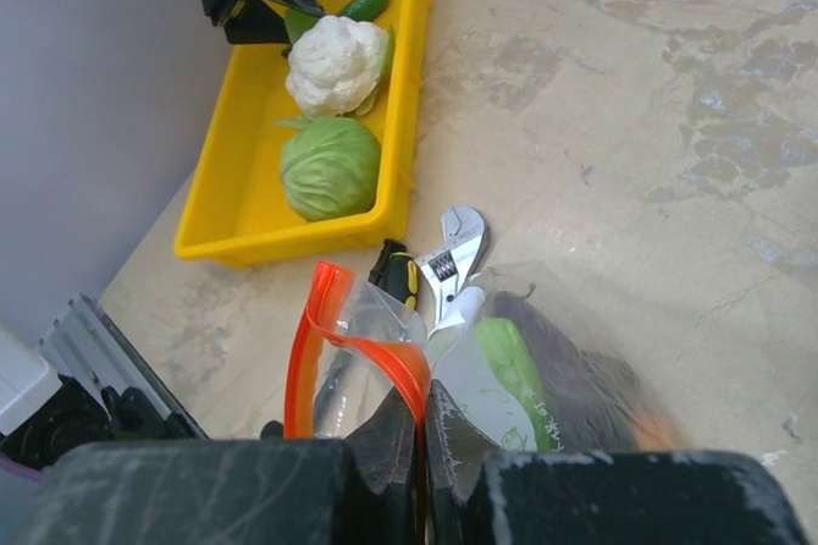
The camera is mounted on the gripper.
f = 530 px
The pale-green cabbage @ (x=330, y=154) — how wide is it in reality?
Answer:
roughly 8.8 centimetres
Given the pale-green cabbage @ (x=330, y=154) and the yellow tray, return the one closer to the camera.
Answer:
the pale-green cabbage
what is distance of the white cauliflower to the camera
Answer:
roughly 52.3 centimetres
